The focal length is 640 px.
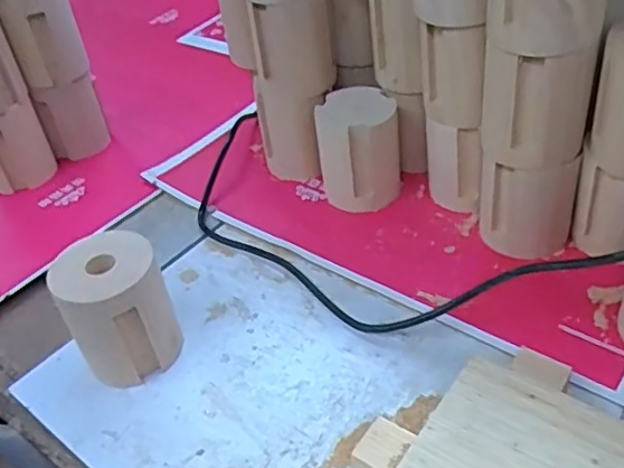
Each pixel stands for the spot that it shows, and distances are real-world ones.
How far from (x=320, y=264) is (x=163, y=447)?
218 millimetres

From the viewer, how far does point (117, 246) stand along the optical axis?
19.64 inches

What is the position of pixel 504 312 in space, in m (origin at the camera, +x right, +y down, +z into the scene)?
(0.159, 0.065, 0.531)

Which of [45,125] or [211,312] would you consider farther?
[45,125]

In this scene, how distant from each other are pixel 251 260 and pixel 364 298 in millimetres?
125

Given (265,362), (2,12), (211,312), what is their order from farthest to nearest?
1. (2,12)
2. (211,312)
3. (265,362)

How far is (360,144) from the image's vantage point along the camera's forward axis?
0.605 metres

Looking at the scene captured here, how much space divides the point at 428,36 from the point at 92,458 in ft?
1.405

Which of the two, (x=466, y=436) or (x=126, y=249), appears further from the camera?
(x=126, y=249)

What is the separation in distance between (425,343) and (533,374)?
0.311 feet

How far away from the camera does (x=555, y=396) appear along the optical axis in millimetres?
432

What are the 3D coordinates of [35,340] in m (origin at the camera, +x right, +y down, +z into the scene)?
(-0.244, 0.094, 0.568)

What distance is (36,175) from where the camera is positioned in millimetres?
772

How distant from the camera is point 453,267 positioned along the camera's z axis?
583 mm

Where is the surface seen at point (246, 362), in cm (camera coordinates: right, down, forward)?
(-5.3, 10.4, 52.3)

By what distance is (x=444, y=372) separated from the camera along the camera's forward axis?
1.637 feet

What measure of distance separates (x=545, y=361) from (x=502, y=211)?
0.157 m

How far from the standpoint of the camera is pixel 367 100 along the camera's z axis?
0.621 metres

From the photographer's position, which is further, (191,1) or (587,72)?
(191,1)

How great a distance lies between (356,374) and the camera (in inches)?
19.81

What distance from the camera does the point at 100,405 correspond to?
1.648ft

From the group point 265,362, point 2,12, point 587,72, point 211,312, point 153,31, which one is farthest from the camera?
point 153,31

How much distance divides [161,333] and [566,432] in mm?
304
